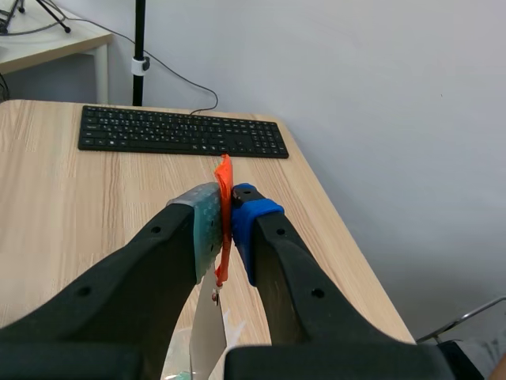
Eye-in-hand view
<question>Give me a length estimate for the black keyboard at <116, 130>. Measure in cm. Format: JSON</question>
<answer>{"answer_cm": 40.5}</answer>
